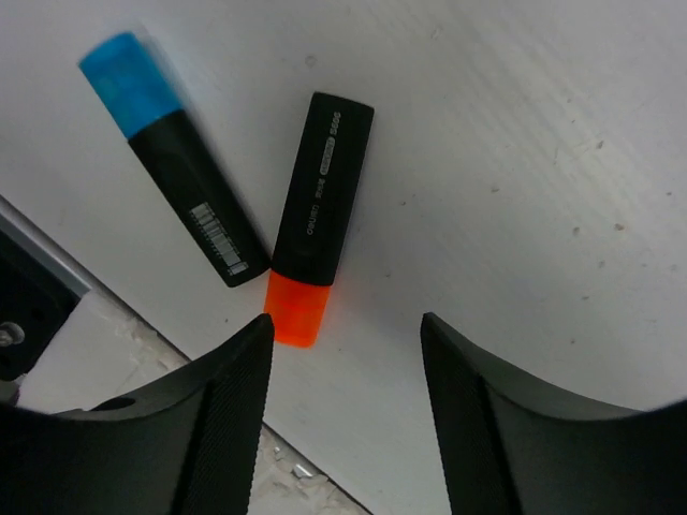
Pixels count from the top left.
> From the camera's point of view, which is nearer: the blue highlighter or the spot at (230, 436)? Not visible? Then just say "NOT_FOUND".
The spot at (230, 436).
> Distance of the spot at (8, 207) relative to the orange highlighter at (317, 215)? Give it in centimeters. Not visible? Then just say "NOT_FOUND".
About 15.7 cm.
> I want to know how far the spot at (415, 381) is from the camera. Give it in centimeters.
About 19.9 cm.
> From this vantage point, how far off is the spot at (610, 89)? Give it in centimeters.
About 14.7 cm.
